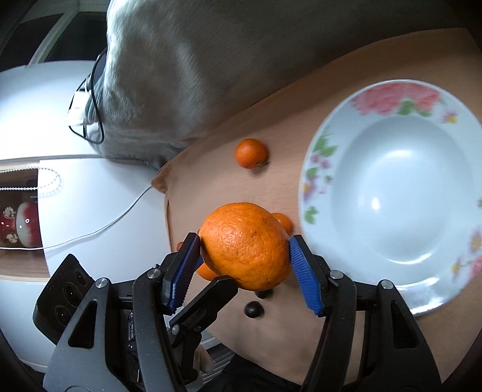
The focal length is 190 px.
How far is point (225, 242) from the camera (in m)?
0.105
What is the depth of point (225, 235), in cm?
10.7
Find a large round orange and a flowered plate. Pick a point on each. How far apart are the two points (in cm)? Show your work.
Large round orange: pixel (245, 245), depth ≈ 10.2 cm
Flowered plate: pixel (390, 183), depth ≈ 11.2 cm
Difference across the image ≈ 12.2 cm
Depth difference = 11.2 - 10.2 = 1.0 cm
Straight-line distance = sqrt(difference across the image^2 + depth difference^2) = sqrt(12.2^2 + 1.0^2) = 12.2 cm
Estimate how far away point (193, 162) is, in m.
0.353
